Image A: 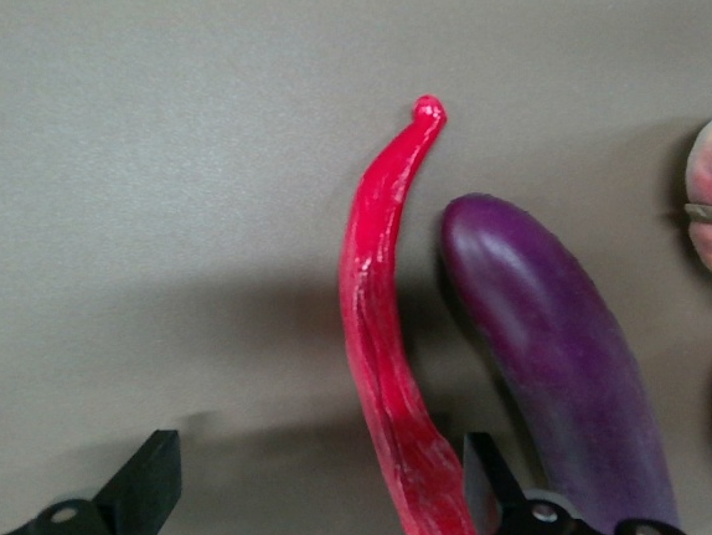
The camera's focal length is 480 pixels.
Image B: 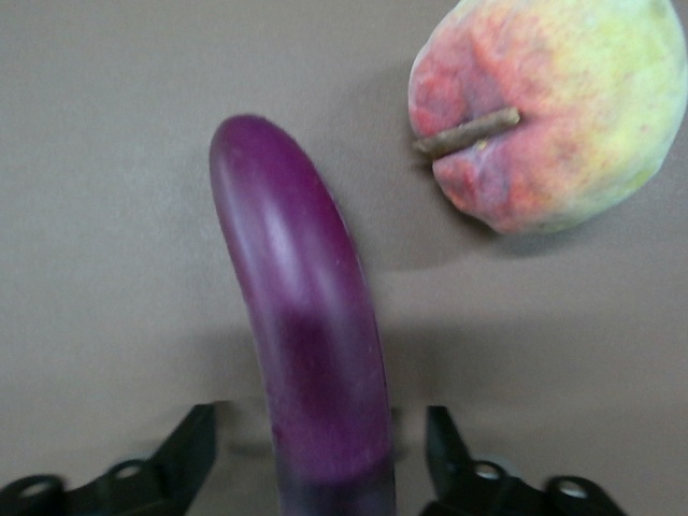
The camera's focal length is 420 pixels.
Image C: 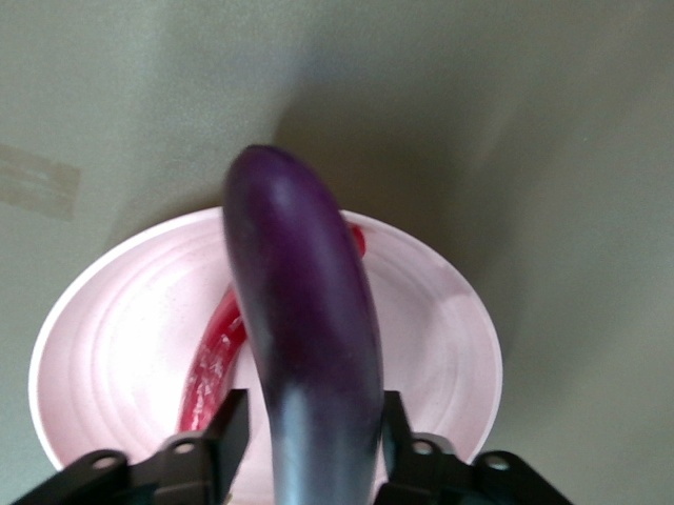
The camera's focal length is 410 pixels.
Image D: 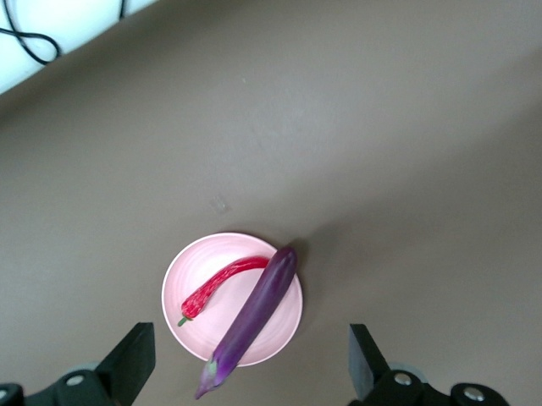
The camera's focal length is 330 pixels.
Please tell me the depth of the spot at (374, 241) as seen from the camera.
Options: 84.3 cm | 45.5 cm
45.5 cm
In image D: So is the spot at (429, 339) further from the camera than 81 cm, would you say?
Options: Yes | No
No
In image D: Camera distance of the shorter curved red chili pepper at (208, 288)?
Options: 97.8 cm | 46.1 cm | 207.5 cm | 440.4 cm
46.1 cm
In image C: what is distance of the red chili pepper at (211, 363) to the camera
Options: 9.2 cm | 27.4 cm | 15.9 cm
15.9 cm
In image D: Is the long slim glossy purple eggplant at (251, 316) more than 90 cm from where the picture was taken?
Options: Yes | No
No
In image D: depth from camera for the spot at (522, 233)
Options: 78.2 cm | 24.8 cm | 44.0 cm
44.0 cm
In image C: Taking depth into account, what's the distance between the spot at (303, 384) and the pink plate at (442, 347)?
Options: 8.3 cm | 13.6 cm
8.3 cm
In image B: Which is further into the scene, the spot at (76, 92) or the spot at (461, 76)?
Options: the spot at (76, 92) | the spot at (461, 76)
the spot at (76, 92)
